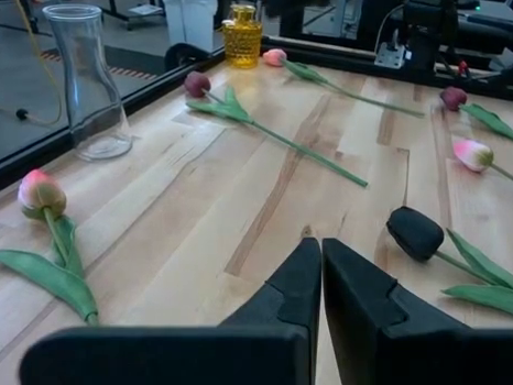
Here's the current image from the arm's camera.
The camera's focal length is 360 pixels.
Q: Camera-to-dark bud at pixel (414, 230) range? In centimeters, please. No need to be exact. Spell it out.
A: Twenty-eight centimetres.
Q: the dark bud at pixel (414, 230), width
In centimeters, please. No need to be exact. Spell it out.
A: Four centimetres.
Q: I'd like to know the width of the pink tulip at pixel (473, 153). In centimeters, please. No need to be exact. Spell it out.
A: Three centimetres.
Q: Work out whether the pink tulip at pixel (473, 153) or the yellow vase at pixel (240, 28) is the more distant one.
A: The yellow vase.
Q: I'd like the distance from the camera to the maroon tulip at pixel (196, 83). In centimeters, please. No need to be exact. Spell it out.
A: Fifty-one centimetres.
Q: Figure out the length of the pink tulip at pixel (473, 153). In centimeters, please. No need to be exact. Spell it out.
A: Five centimetres.
